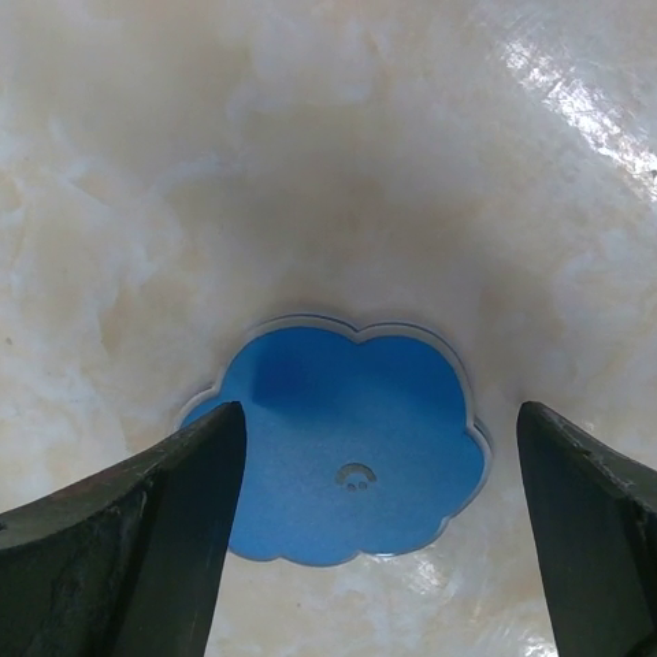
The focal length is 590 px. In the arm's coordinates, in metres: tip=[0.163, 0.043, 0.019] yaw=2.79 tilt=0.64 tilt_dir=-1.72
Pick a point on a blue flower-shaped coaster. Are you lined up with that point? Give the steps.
Blue flower-shaped coaster: pixel (366, 455)
Where the gripper would land if lowered vertically: (386, 402)
Error right in the image ~ -0.006 m
Error up in the image ~ -0.015 m
Image right, in the arm's axes = (cos(yaw), sin(yaw)) = (cos(2.79), sin(2.79)) = (-0.939, 0.344)
Image up, in the arm's axes = (-sin(yaw), cos(yaw)) = (-0.344, -0.939)
Move = error right * image right + error up * image up = -0.006 * (-0.939, 0.344) + (-0.015) * (-0.344, -0.939) = (0.011, 0.012) m
Target = tip + move = (0.163, 0.043) + (0.011, 0.012) = (0.174, 0.055) m
Distance to move = sqrt(0.011**2 + 0.012**2) = 0.016 m
Lined up (within 0.02 m)? 0.016 < 0.02, so yes
